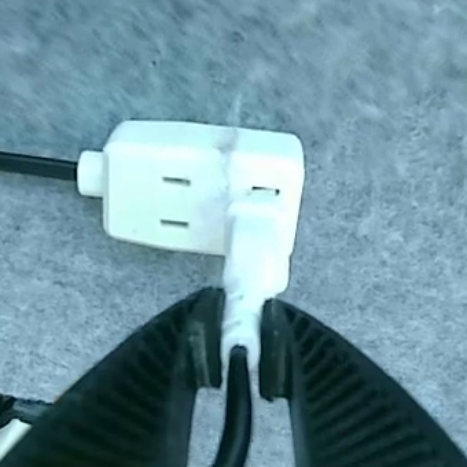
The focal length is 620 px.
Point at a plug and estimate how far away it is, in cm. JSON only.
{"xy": [168, 180], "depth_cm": 15.5}
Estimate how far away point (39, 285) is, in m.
0.184
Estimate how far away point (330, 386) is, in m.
0.104
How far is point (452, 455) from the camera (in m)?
0.088
